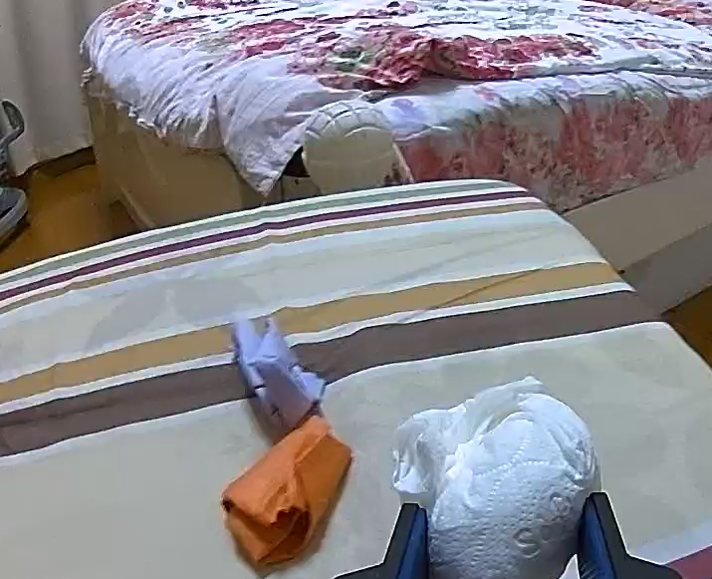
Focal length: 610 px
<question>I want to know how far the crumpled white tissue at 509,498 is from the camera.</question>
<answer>0.103 m.</answer>
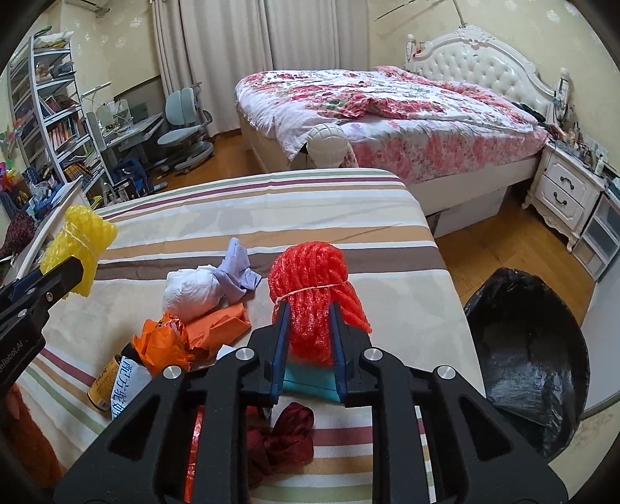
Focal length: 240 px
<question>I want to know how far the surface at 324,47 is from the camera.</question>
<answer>2.037 m.</answer>
